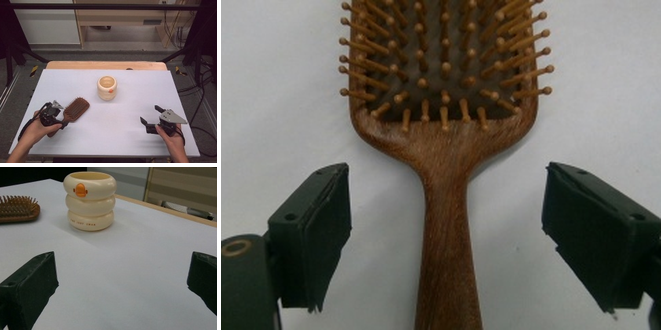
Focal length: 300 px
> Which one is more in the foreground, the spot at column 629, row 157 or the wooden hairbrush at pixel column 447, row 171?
wooden hairbrush at pixel column 447, row 171
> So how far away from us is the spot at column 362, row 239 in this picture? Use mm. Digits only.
133
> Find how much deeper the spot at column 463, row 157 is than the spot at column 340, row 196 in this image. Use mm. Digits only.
43
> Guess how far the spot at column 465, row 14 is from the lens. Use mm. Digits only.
121
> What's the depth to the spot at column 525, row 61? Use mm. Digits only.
117
